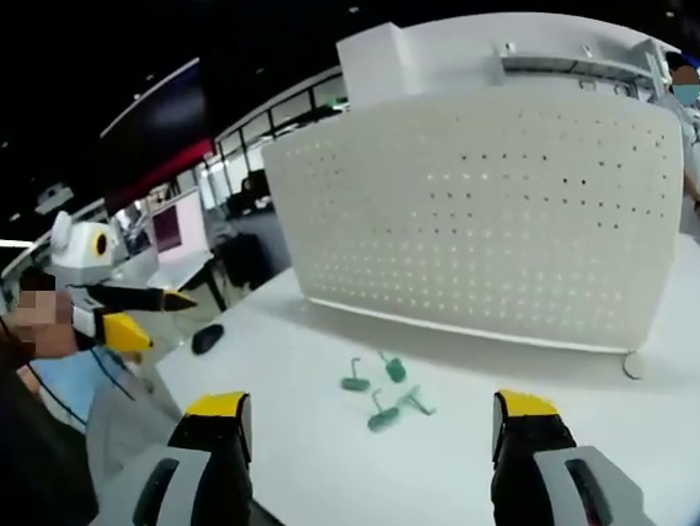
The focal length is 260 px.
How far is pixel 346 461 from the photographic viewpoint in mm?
241

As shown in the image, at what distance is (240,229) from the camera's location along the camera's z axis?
2734mm

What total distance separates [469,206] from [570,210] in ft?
0.446

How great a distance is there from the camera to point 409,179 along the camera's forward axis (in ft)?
1.122

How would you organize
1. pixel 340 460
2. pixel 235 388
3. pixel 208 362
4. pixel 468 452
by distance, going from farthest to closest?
pixel 208 362
pixel 235 388
pixel 340 460
pixel 468 452

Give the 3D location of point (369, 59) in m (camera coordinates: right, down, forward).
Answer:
(0.158, -2.212, 2.199)

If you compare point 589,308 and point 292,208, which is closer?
point 589,308

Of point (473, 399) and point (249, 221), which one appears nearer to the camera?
point (473, 399)

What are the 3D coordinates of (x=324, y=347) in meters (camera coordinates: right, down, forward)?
(-0.048, 0.151, 0.449)

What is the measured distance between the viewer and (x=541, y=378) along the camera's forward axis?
0.260 meters

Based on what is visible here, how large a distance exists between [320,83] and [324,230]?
4.030 m

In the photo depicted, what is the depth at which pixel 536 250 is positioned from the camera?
274mm

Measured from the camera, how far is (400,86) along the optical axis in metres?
2.198

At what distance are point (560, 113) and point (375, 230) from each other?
1.059ft

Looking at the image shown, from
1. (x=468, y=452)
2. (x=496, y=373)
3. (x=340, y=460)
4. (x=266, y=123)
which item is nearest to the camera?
(x=468, y=452)

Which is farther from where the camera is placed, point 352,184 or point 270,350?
point 270,350

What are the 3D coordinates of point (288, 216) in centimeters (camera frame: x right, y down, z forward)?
(-12.8, -9.7, 52.7)

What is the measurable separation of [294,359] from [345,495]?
266 mm

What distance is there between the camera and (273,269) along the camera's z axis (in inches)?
109.68

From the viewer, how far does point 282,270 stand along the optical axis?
274.1cm

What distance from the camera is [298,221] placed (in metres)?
0.515

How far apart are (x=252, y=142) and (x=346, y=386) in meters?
5.410

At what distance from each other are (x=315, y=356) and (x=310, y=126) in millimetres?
395
